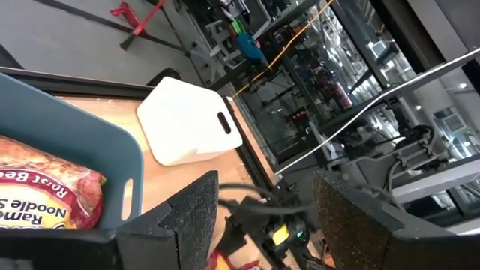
up/down move to align with the dark red packet located at x=44, y=190 (tool frame) - Down: 5.9 cm.
L/R of the dark red packet located at x=44, y=190 w.r.t. gripper - Left.
the dark red packet located at x=44, y=190 along-axis offset from the gripper tips - 8.3 cm.
